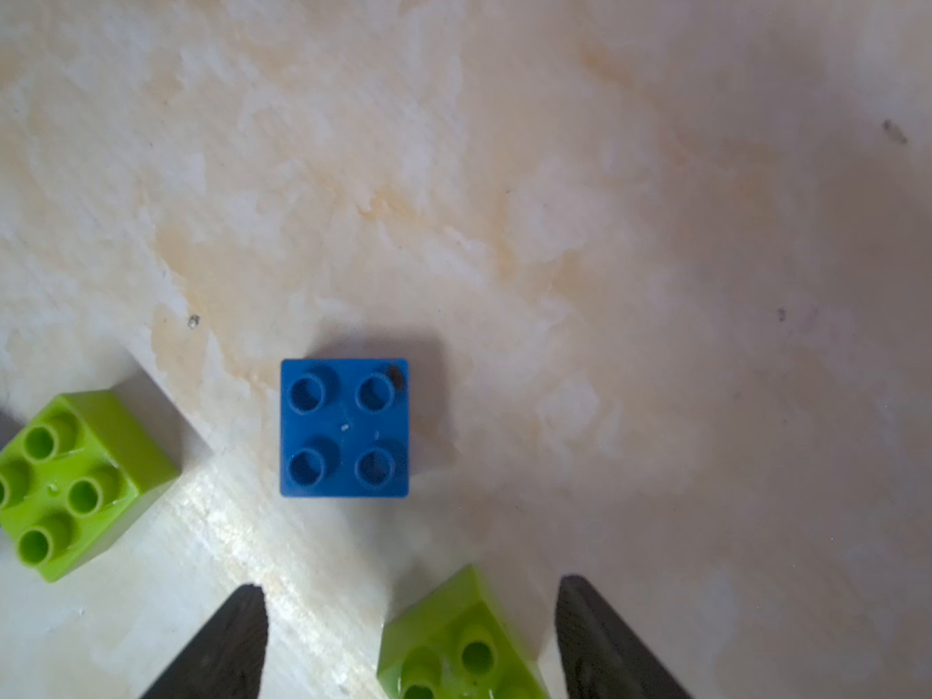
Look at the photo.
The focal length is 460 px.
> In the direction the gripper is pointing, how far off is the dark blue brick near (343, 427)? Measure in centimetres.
2.9 cm
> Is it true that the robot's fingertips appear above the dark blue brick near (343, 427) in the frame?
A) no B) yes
A
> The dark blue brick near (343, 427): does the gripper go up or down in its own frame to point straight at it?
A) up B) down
A
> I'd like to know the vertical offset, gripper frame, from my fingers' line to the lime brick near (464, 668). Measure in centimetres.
down 1.8 cm
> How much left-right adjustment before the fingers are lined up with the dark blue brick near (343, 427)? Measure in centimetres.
left 1.7 cm
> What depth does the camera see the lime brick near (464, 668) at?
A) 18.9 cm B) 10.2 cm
B
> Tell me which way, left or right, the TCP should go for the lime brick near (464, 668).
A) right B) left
A
